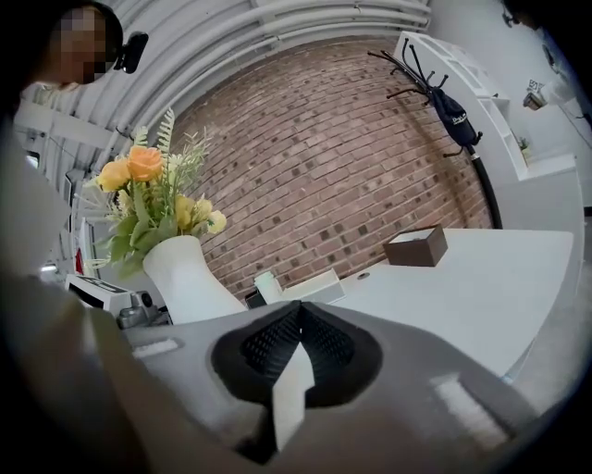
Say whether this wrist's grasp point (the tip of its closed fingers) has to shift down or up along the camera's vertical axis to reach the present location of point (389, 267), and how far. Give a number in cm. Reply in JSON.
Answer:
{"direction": "down", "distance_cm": 8.5}

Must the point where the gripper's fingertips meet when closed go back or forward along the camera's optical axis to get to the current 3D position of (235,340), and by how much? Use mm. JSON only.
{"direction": "back", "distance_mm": 59}

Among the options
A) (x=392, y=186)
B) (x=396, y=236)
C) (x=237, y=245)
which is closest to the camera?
(x=396, y=236)

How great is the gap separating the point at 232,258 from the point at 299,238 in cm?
42.1

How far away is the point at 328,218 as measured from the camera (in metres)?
0.691

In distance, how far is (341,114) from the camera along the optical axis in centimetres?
65.1

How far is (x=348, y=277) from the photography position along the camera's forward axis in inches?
25.86

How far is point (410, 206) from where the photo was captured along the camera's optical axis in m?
0.616

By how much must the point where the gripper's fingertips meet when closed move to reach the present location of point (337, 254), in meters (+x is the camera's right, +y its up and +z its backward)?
(0.208, -0.045, -0.584)

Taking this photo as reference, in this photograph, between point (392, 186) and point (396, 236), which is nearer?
point (396, 236)

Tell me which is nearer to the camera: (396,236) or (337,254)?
(396,236)

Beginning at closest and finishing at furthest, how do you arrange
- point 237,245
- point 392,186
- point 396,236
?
point 396,236 → point 392,186 → point 237,245

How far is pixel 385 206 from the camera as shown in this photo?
0.641 m

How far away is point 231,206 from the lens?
0.776 meters

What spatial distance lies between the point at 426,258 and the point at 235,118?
130.2cm

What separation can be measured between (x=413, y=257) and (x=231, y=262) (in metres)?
0.898

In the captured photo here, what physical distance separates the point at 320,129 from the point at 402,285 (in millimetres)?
845

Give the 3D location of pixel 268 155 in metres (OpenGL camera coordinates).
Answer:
(-0.164, 0.451, -0.729)

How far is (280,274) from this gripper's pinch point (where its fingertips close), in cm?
66.1

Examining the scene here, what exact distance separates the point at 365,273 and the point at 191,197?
1.167m

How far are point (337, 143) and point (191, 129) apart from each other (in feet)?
3.841

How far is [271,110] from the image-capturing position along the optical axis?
0.717 meters

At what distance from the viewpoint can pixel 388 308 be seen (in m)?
0.318

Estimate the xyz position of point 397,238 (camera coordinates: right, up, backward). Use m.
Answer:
(0.450, -0.016, -0.553)

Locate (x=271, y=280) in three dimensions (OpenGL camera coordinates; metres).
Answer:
(-0.119, -0.211, -0.614)

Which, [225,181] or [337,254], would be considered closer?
[337,254]

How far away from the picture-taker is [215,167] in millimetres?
789
